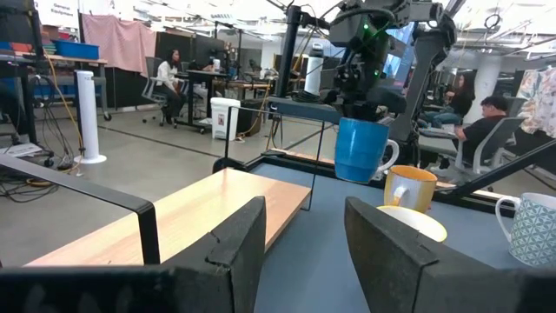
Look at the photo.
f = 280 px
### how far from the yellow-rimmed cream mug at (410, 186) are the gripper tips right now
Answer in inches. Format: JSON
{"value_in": 16.8}

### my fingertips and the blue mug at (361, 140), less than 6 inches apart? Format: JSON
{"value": false}

